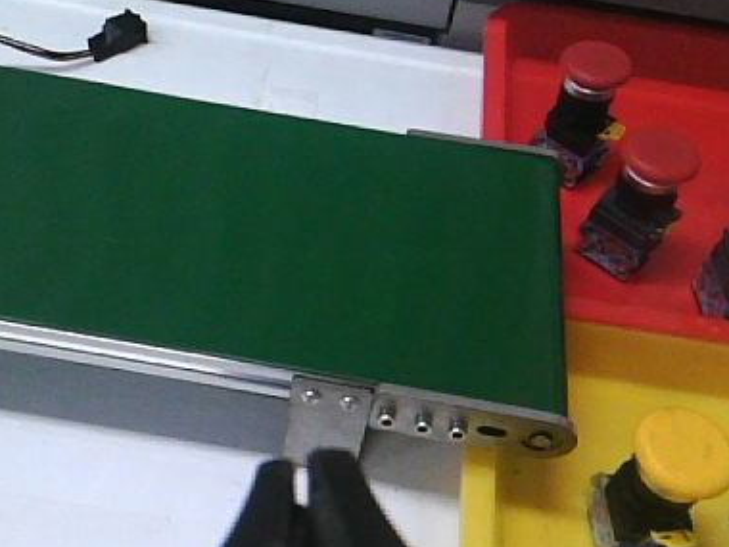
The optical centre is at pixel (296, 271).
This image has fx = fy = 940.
Vector, fingertips to the red button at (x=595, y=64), camera axes x forward, y left, z up, centimetres.
Answer:
38.5, -15.5, 14.1
